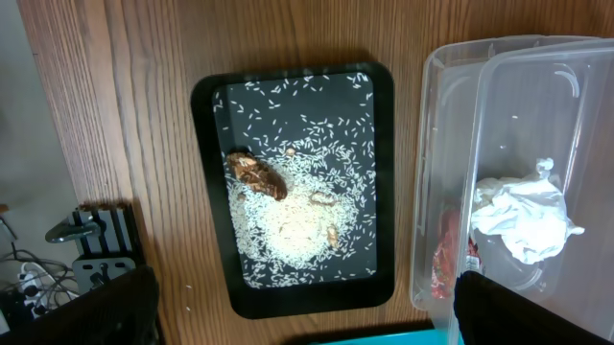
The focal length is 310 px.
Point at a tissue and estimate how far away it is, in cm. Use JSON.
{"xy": [519, 205], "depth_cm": 30.9}
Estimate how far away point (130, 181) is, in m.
0.339
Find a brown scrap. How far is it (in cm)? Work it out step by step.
Position in the image: (256, 175)
Edge pixels: (230, 155), (285, 196)
Apparent size = √((285 − 230)² + (196 − 155)²) = 69 px
Actual size ≈ 7.4 cm
Depth = focal length × actual size / apparent size = 310 × 7.4 / 69 = 33.2 cm
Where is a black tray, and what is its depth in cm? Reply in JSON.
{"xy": [327, 296], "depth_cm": 39.0}
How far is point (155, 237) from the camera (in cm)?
36.2
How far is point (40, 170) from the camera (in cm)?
98.4
